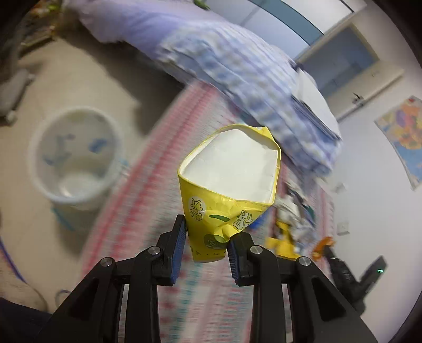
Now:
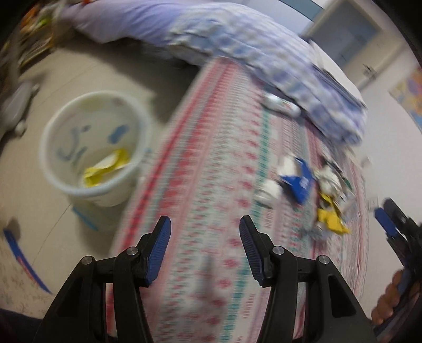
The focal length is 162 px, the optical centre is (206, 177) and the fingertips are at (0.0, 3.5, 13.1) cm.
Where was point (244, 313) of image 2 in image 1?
[192, 318]
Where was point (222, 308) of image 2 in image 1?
[171, 311]
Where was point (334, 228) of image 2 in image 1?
[284, 255]
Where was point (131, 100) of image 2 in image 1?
[112, 118]
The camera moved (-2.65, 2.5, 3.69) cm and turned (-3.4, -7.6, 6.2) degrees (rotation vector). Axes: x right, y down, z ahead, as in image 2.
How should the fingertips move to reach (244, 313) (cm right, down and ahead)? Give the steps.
Same point in image 1: (192, 318)
Lens distortion: too large to triangulate
Depth by eye ≈ 16.3 cm
Right of the camera ≈ 5.4 cm
Down from the camera ≈ 19.1 cm
Offset = (right, down, depth) − fingertips = (5.4, 19.1, 16.3) − (0.0, 3.5, 13.1) = (5.4, 15.6, 3.2) cm
Would closing now pinch that exact spot? no
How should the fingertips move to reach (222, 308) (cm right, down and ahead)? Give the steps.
Same point in image 1: (171, 311)
Lens distortion: too large to triangulate
Depth by eye ≈ 15.9 cm
Right of the camera ≈ 2.1 cm
Down from the camera ≈ 17.0 cm
Offset = (right, down, depth) − fingertips = (2.1, 17.0, 15.9) − (0.0, 3.5, 13.1) = (2.1, 13.5, 2.8) cm
Would closing now pinch that exact spot? no
